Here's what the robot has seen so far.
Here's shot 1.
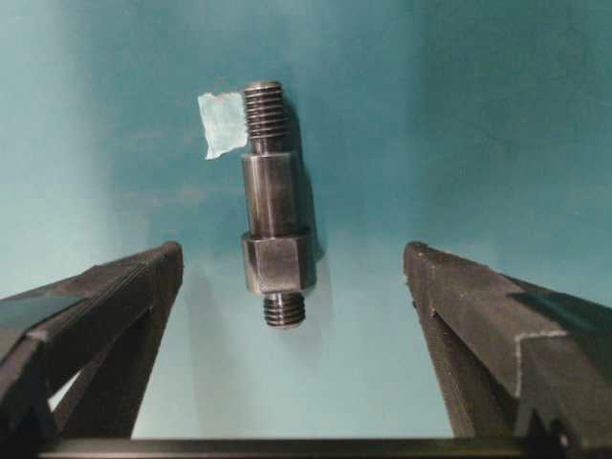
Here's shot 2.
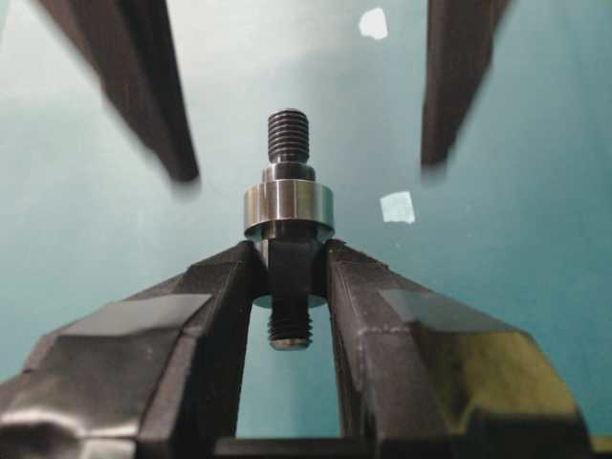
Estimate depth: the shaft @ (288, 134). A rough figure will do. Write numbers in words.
sixteen centimetres

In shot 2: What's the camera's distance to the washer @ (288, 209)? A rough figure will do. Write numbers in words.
fifteen centimetres

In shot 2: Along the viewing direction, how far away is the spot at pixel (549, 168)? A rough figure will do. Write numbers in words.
nineteen centimetres

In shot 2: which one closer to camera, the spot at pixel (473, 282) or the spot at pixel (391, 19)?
the spot at pixel (473, 282)

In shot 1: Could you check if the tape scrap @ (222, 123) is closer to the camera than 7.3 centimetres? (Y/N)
N

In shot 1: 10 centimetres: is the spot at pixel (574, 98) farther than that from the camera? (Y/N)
Y

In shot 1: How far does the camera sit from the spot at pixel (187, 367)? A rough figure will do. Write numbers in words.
nineteen centimetres

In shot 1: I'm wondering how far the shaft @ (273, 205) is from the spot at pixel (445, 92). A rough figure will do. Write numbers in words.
six centimetres

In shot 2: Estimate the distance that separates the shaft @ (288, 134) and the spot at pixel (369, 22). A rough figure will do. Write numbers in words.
eight centimetres

